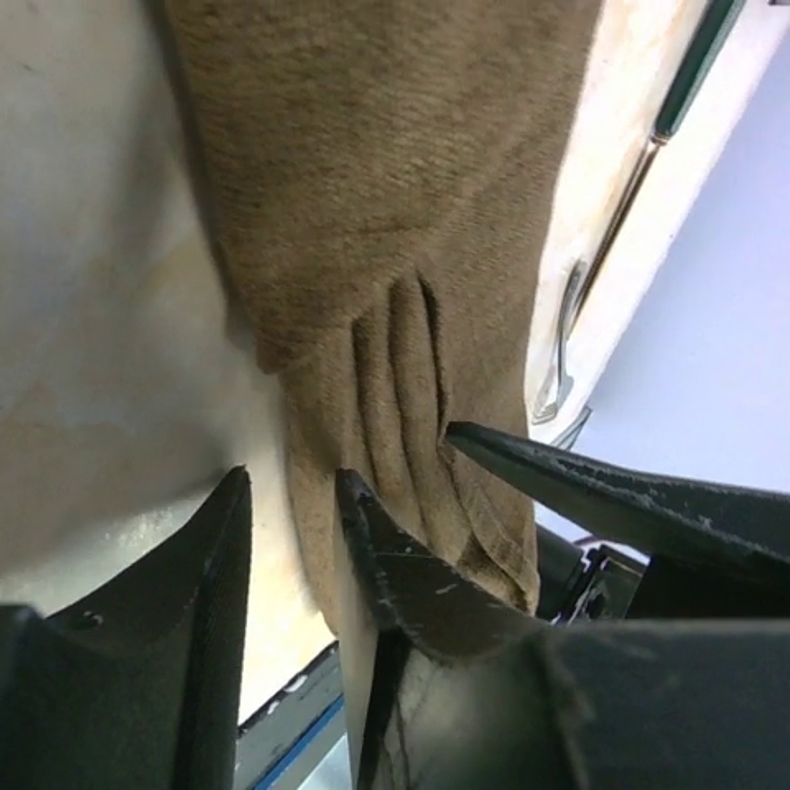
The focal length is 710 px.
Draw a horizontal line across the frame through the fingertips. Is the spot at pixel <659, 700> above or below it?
below
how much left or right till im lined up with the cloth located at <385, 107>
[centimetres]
right: 1.3 cm
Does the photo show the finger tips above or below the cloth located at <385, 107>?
below
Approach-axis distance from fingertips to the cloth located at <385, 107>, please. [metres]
0.010 m
